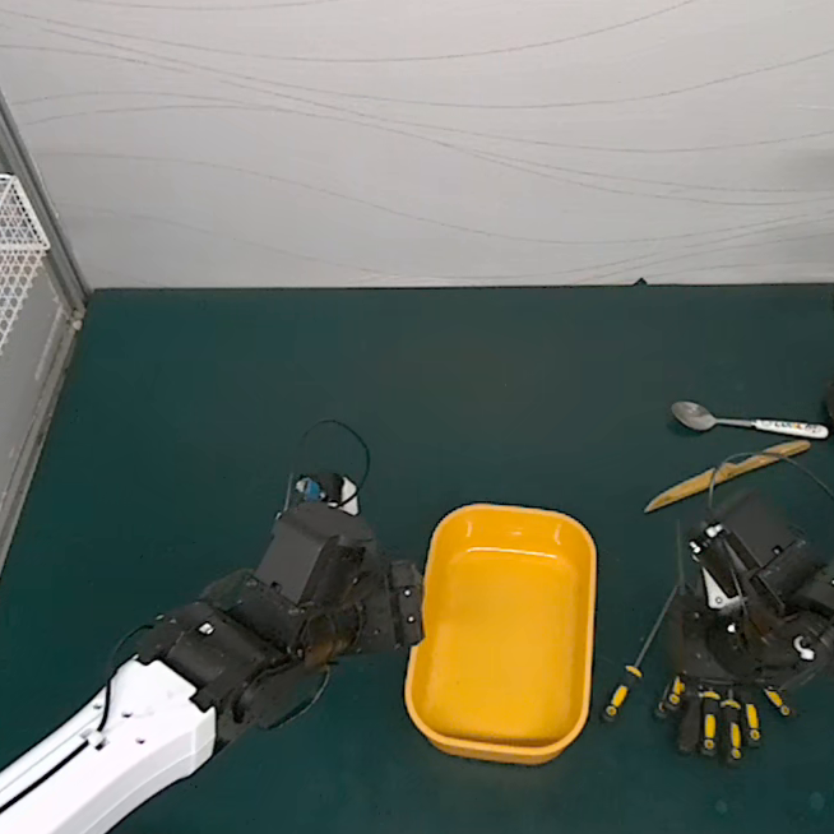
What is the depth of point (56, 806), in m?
0.473
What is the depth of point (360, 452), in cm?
69.9
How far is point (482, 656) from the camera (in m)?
0.912
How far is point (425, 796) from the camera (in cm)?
83.8
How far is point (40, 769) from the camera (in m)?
0.485
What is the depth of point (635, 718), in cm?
88.1
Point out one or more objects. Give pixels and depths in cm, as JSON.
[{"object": "spoon with white cartoon handle", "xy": [682, 412], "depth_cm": 109.5}]
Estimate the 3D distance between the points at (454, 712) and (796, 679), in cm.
33.4
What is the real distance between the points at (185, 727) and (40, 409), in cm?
77.0
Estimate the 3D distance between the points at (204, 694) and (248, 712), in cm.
3.6
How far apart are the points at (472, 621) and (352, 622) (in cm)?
25.1
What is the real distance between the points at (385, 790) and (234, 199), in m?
0.704
